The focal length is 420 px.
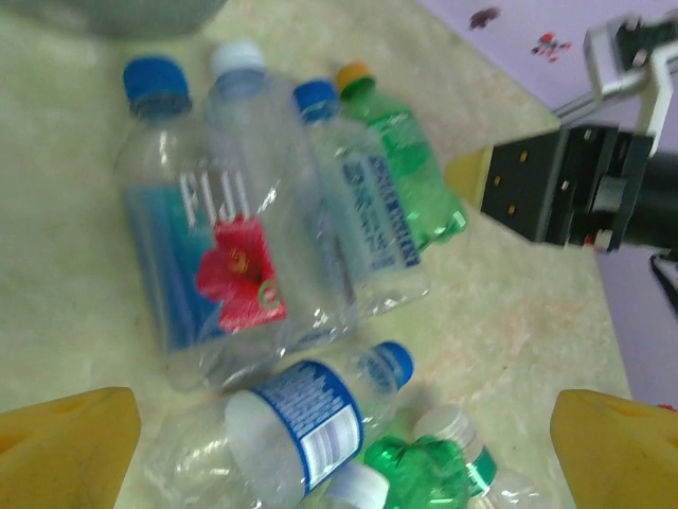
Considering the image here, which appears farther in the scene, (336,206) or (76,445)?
(336,206)

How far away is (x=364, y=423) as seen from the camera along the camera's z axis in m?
0.20

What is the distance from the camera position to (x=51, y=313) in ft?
0.60

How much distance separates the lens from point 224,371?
0.17 meters

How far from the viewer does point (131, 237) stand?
214 mm

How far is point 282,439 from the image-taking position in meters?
0.17

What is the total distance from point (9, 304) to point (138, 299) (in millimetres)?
51

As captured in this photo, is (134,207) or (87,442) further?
(134,207)

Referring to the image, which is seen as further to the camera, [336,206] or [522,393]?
[522,393]

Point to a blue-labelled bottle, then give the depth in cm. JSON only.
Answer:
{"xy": [306, 419], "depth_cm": 18.4}

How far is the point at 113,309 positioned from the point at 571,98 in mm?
832

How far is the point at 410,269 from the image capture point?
261 mm

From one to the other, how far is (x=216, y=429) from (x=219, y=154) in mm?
127

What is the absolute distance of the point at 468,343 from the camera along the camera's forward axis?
1.235ft

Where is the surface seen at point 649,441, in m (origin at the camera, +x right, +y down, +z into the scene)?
(0.050, 0.030, 0.067)

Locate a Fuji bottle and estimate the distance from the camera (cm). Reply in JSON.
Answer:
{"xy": [212, 245], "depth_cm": 18.2}

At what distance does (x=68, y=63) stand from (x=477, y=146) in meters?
0.42

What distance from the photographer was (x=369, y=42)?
1.350ft

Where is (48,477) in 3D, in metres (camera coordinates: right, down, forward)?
(-0.046, 0.036, 0.066)
